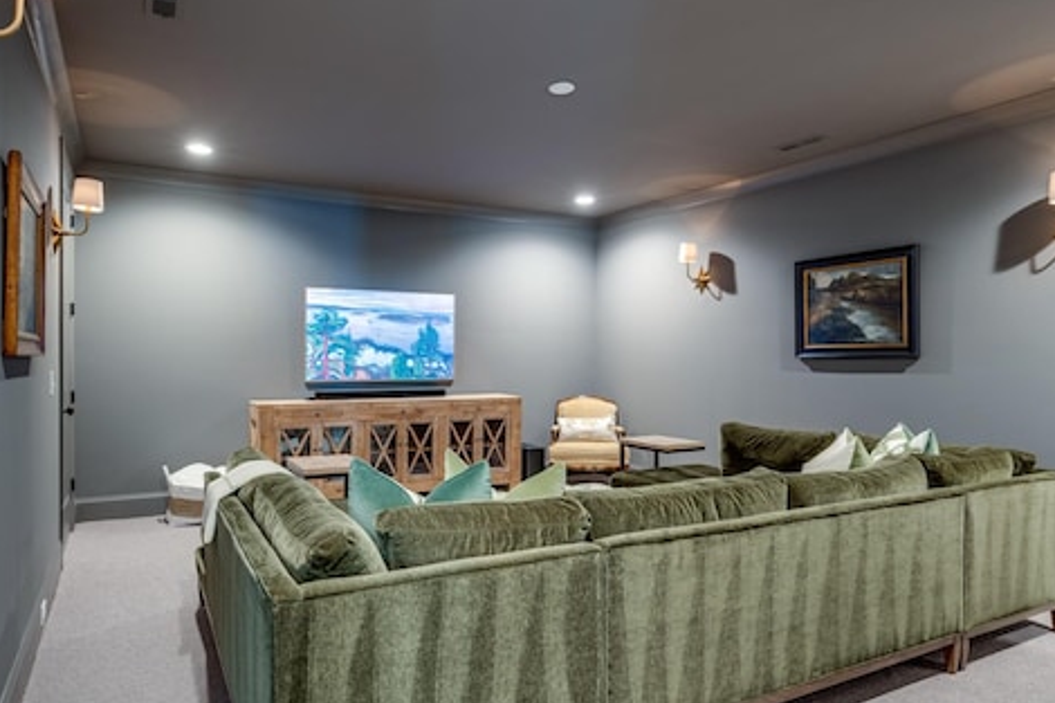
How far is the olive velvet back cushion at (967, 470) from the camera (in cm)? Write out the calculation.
Endpoints: (925, 471), (1013, 460)
Actual span ~ 36.3 cm
Span in pixels = sqrt((1013 - 925)**2 + (471 - 460)**2) = 89 px
Focal length ~ 690 px
Depth = focal length * actual span / span in pixels = 690 * 36.3 / 89 = 281.4 cm
